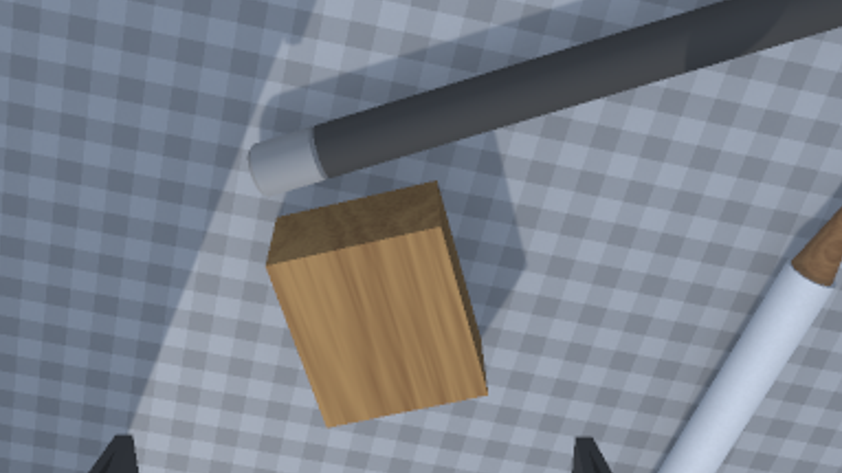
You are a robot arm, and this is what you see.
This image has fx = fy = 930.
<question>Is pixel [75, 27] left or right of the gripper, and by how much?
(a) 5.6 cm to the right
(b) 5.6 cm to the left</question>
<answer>b</answer>
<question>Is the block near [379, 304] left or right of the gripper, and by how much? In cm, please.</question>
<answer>0.3 cm to the right</answer>
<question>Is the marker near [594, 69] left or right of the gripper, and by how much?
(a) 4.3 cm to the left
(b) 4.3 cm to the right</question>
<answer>b</answer>
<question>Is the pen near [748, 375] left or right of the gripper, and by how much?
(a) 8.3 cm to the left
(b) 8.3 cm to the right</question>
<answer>b</answer>
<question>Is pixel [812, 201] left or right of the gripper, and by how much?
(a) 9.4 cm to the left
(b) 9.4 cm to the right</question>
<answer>b</answer>
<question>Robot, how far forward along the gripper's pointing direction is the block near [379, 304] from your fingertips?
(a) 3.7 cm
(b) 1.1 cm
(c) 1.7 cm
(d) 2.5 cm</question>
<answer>a</answer>
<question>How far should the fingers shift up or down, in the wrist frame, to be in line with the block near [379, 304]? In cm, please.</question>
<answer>0.6 cm up</answer>
